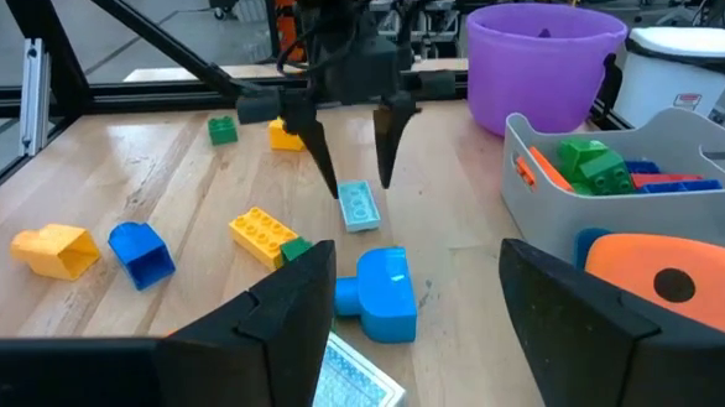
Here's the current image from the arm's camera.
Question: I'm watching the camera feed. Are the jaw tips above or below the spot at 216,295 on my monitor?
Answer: above

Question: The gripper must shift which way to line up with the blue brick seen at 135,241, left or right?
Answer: left

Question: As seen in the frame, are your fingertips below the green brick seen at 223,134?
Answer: yes

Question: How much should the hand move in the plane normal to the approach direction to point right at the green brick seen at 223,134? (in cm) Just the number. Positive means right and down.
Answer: [-20.4, 5.9]

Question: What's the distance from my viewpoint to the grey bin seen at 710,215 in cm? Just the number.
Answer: 30.1

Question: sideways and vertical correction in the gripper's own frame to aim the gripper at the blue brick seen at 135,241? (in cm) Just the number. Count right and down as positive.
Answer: [-20.5, 9.8]

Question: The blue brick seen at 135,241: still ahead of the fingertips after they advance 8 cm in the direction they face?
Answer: yes

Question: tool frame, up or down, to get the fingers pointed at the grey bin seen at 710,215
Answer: down

